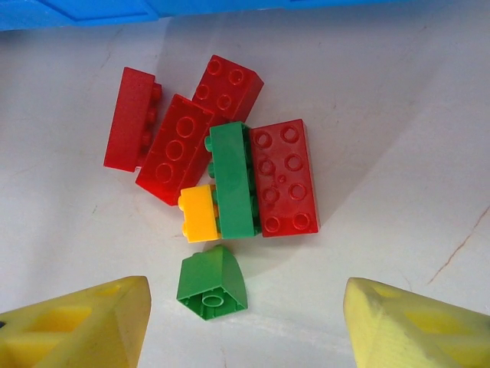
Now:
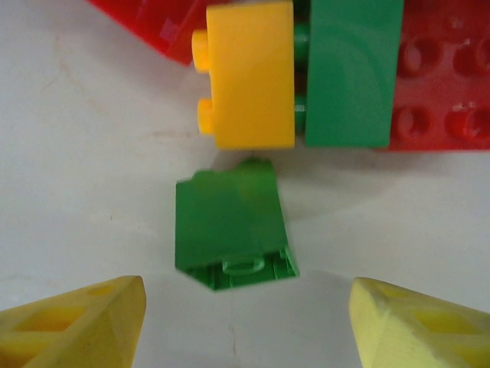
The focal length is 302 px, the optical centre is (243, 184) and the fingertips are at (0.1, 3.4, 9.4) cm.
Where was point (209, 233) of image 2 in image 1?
[191, 282]
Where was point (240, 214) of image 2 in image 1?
[204, 271]
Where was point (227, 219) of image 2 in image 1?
[199, 274]
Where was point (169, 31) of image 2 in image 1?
[171, 196]
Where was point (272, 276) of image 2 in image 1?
[233, 309]
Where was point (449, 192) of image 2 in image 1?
[325, 255]
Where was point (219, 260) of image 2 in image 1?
[196, 295]
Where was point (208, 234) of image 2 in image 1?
[191, 282]
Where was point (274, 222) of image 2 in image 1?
[218, 274]
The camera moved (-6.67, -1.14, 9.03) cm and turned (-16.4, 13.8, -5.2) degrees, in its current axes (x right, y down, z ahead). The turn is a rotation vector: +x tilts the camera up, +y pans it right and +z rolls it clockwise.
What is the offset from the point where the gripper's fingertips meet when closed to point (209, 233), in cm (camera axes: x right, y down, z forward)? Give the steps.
Match in image 1: (191, 282)
Lens distortion: small
Without the rotation = (191, 282) rotated by (16.4, -13.8, 5.2) degrees = (110, 187)
Parallax in x = 110 − 209 = -99 px
Pixels from centre = 110 − 243 = -133 px
Depth = (focal length × move right − pixels from centre × move ahead) ÷ parallax = (302 × (-6.67) − (-133) × 9.03) ÷ (-99) = (-2014.34 − (-1200.99)) ÷ (-99) = -813.35 ÷ (-99) = 8.2 cm
Right of the camera = (x − centre x) × depth ÷ focal length = (209 − 243) × 8.2 ÷ 302 = -0.9 cm
Down from the camera = (y − centre y) × depth ÷ focal length = (233 − 184) × 8.2 ÷ 302 = 1.3 cm
From the fingertips = (right, down, depth) − fingertips = (-0.9, 1.3, 8.2) − (0.1, 3.4, 9.4) = (-1.0, -2.1, -1.2) cm
Is that point where the fingertips would close? no
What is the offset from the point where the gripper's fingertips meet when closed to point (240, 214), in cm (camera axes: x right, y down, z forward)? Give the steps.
Match in image 1: (204, 271)
Lens distortion: small
Without the rotation = (204, 271) rotated by (16.4, -13.8, 5.2) degrees = (125, 177)
Parallax in x = 125 − 240 = -115 px
Pixels from centre = 125 − 243 = -118 px
Depth = (focal length × move right − pixels from centre × move ahead) ÷ parallax = (302 × (-6.67) − (-118) × 9.03) ÷ (-115) = (-2014.34 − (-1065.54)) ÷ (-115) = -948.8 ÷ (-115) = 8.3 cm
Right of the camera = (x − centre x) × depth ÷ focal length = (240 − 243) × 8.3 ÷ 302 = -0.1 cm
Down from the camera = (y − centre y) × depth ÷ focal length = (214 − 184) × 8.3 ÷ 302 = 0.8 cm
From the fingertips = (right, down, depth) − fingertips = (-0.1, 0.8, 8.3) − (0.1, 3.4, 9.4) = (-0.2, -2.6, -1.1) cm
Is that point where the fingertips would close? no
